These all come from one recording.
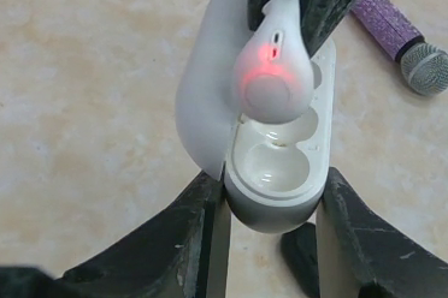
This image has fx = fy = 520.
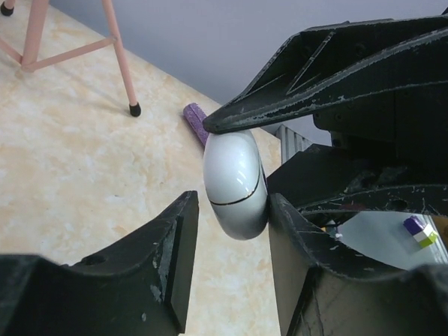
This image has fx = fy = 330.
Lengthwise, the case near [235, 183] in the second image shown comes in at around 2 in.
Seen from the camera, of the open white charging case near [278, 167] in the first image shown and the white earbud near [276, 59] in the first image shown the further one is the open white charging case.
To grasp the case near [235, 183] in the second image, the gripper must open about 1 in.
